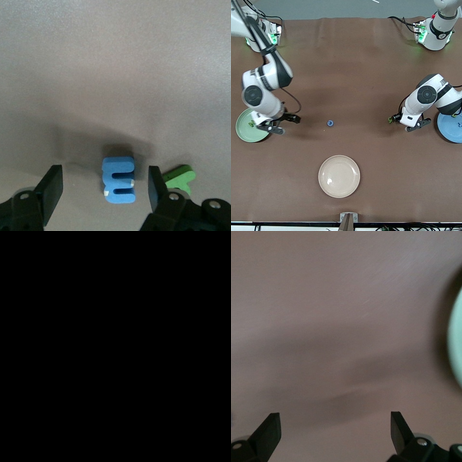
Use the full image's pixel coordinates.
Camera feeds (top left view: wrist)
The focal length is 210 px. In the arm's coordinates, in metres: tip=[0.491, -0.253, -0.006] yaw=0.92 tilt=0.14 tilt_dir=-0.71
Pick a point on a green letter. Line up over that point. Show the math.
Green letter: pixel (180, 179)
Where the gripper would land: (104, 182)
Gap right in the image ≈ 0.057 m
Gap up in the image ≈ 0.006 m
Image right, in the arm's axes = (cos(yaw), sin(yaw)) = (cos(0.92), sin(0.92)) = (0.606, 0.796)
Image up, in the arm's axes = (-sin(yaw), cos(yaw)) = (-0.796, 0.606)
Move = gap right * image right + gap up * image up = 0.057 * (0.606, 0.796) + 0.006 * (-0.796, 0.606) = (0.030, 0.049) m
New position = tip + move = (0.491, -0.253) + (0.030, 0.049) = (0.521, -0.204) m
Distance to move = sqrt(0.030^2 + 0.049^2) = 0.057 m
Lined up before the move (within 0.02 m)? 0.057 >= 0.02, so no
